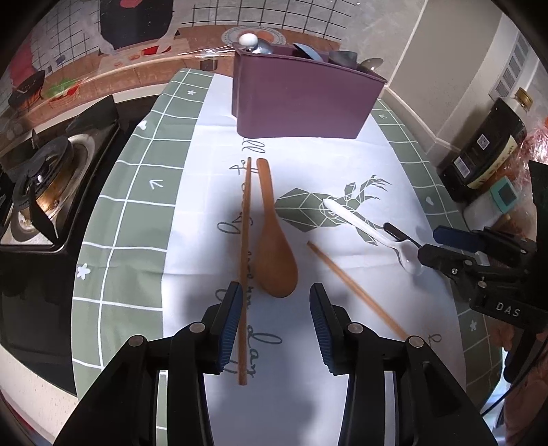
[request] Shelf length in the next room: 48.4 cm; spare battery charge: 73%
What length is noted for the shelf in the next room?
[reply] 48.4 cm
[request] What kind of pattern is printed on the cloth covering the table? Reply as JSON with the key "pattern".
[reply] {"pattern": "floral"}
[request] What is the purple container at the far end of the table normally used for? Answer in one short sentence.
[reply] It is used to hold utensils such as spoons.
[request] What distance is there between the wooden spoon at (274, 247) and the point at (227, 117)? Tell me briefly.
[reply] The estimated distance from the point at (227, 117) to the wooden spoon at (274, 247) is 195 mm.
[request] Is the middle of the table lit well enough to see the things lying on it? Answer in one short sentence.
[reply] Yes, the middle of the table is brightly lit and easy to see.
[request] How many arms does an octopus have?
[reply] Eight arms
